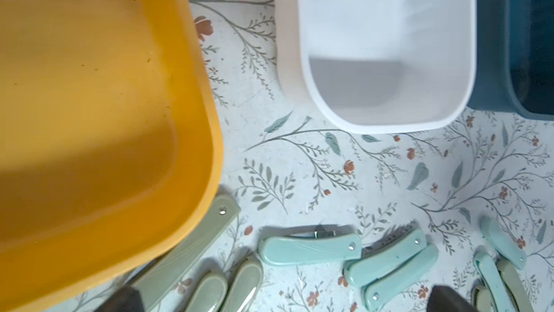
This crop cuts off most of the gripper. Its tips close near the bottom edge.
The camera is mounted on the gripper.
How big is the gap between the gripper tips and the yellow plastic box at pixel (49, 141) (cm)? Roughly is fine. 17
